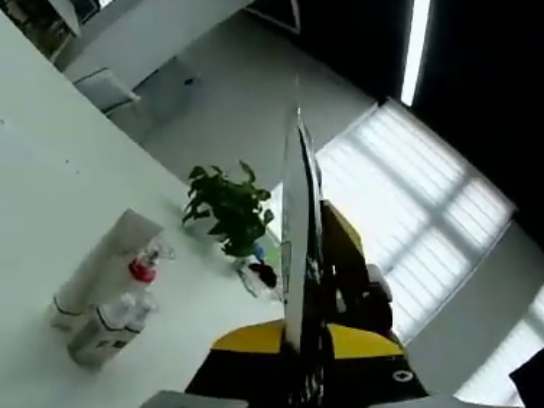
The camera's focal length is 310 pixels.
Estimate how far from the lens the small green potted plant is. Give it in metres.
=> Roughly 1.07 meters from the viewpoint.
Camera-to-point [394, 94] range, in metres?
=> About 2.88 meters from the camera.
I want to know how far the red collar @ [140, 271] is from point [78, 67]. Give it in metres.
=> Straight line: 2.86 meters.
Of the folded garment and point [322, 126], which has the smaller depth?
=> I can't find the folded garment in this picture.
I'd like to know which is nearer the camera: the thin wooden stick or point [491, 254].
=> I don't see any thin wooden stick in this image.
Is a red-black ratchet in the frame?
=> nope
